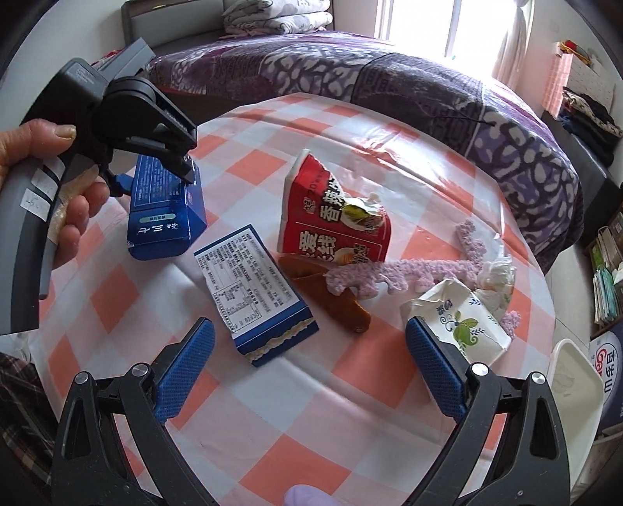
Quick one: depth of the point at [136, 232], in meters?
0.15
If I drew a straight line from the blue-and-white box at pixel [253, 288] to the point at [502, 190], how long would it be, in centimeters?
46
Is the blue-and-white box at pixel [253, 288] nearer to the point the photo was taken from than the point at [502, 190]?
Yep.
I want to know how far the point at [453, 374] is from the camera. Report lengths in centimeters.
7
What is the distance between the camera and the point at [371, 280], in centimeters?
17
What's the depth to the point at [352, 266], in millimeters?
170
